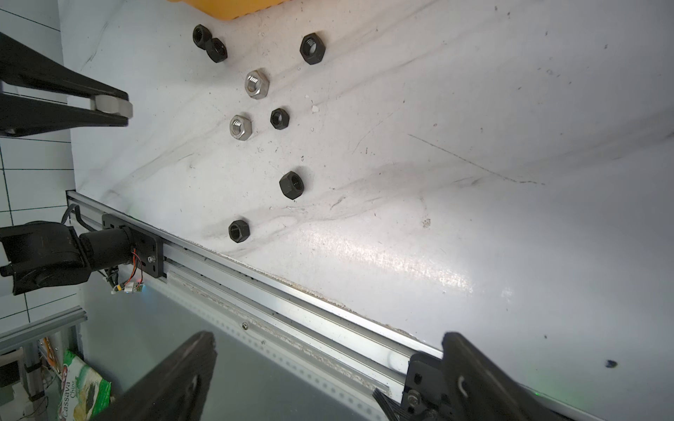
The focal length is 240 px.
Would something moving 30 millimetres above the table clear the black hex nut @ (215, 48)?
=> yes
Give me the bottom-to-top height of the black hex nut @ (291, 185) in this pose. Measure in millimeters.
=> 23
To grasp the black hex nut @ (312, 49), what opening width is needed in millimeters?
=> 23
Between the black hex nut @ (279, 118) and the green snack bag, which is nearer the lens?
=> black hex nut
